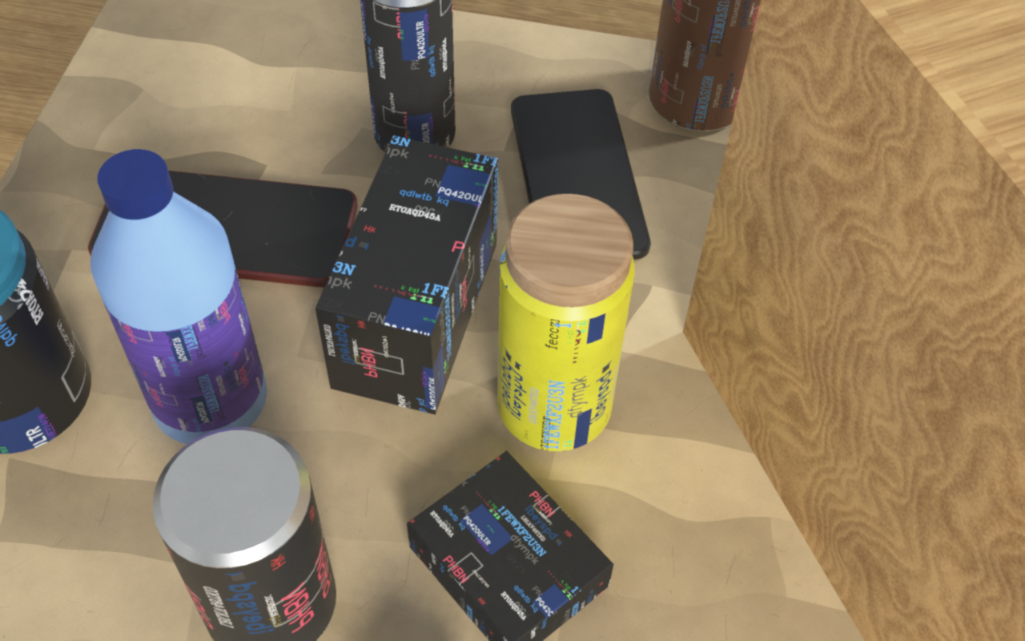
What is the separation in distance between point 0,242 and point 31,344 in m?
0.055

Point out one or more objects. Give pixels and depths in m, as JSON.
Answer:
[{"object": "jar", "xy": [562, 319], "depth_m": 0.561}, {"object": "box", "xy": [410, 275], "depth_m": 0.636}]

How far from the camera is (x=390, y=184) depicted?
2.202ft

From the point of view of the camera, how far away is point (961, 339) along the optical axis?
1.483 feet

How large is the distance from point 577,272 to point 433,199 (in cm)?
14.2

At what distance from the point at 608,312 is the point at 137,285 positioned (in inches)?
8.47

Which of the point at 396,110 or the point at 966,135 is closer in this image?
the point at 966,135

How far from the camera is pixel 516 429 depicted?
0.657m

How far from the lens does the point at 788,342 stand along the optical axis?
1.930ft

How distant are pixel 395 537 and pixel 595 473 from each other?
0.113 metres

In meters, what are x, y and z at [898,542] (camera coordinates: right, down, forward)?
(0.172, 0.099, 0.545)

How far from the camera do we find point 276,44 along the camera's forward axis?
848 millimetres

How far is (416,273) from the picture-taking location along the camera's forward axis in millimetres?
636

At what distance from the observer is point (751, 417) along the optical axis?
2.158ft

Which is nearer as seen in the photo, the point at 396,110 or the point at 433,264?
the point at 433,264

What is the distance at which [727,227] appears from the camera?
614 mm

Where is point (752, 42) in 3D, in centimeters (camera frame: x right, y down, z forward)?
(10.4, -12.1, 53.2)

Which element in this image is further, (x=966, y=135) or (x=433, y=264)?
(x=433, y=264)
